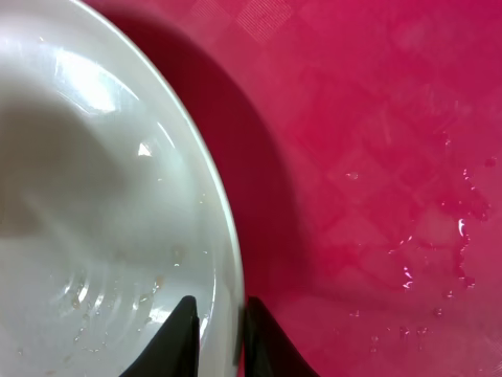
Operator: Left or right: which way must the jaws travel to line up with the white plate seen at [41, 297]?
Robot: left
Operator: How much more must the gripper move forward for its fingers to be level with the white plate?
Robot: 3 centimetres
